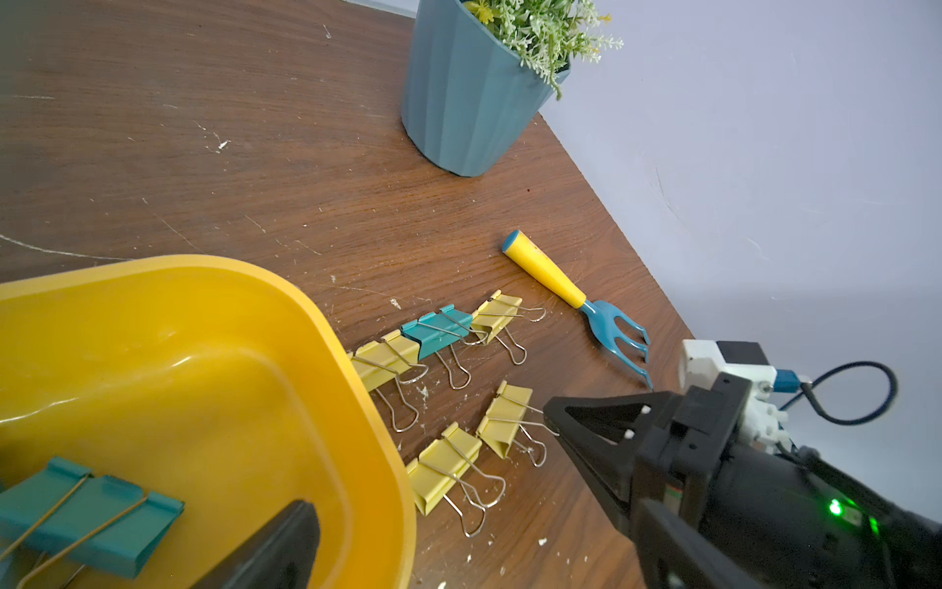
Forward gap along the tool axis between gripper tips and the teal folded-metal binder clip at (86, 514) in cm? Format: JSON Answer: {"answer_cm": 2.1}
Would lining up on the storage box at (204, 275) mean heading right? Format: JSON Answer: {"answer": false}
The plant pot at (459, 112) on the left side of the tool? Format: JSON Answer: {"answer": true}
Which way is the teal folded-metal binder clip at (86, 514) from the fingertips, left or right, and how far in cm? Format: JSON Count right as positive. Answer: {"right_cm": -15.1}
Along the gripper's pointing direction, would the storage box at (204, 275) lie beyond a 10 centimeters advance? Format: JSON Answer: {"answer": false}
